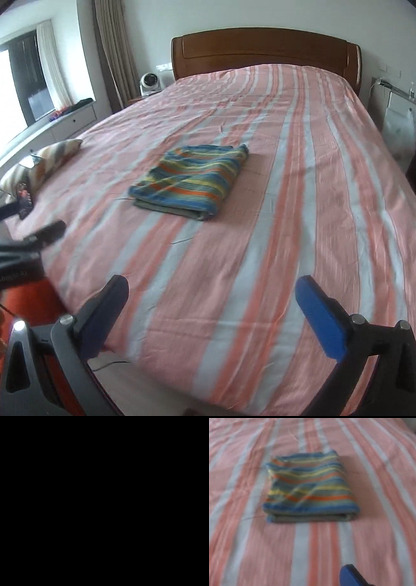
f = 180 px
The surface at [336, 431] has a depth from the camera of 0.652 m.
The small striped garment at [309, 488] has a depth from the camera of 0.373 m.
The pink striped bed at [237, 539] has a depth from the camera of 0.278 m.
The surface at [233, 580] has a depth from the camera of 0.223 m.
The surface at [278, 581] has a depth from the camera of 0.229 m.
